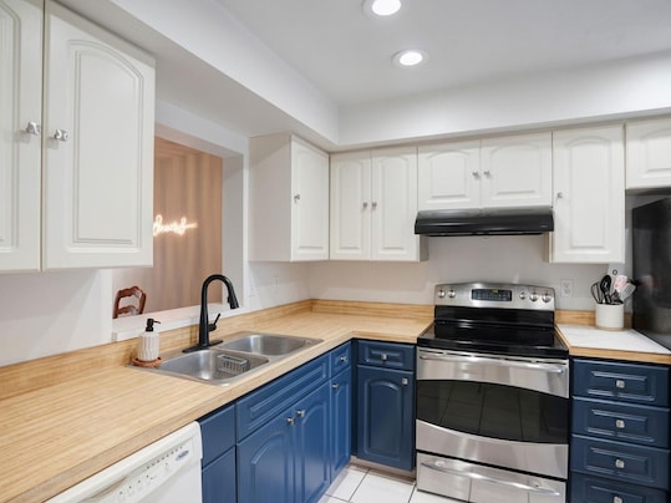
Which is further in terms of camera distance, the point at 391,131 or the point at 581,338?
the point at 391,131

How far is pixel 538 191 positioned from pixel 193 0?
6.74ft

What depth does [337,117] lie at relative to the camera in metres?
2.61

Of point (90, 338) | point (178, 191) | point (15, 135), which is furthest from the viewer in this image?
point (178, 191)

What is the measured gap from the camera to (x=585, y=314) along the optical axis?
241 cm

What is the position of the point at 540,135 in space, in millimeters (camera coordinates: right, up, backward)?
(1240, 704, -2300)

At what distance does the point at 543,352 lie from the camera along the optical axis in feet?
6.31

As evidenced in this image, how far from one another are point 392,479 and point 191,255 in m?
2.66

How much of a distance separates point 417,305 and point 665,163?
1.64 meters

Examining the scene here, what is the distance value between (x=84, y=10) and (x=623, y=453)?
9.28 feet

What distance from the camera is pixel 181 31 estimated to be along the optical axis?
1.36 m

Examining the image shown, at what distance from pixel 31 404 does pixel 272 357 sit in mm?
842

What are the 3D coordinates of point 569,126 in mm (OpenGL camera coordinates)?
(1372, 735, -2236)

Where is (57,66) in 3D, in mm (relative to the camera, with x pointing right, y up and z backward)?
(-809, 538, -1086)

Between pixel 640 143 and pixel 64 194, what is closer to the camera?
pixel 64 194

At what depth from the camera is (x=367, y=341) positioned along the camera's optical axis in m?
2.30

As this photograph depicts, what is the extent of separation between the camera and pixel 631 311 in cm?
231

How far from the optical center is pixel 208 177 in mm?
3624

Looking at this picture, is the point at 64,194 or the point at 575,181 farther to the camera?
the point at 575,181

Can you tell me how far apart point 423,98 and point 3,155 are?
2.17 meters

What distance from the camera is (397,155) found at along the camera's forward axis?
262 cm

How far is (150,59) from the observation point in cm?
137

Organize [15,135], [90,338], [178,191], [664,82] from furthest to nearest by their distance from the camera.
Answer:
[178,191] > [664,82] > [90,338] > [15,135]
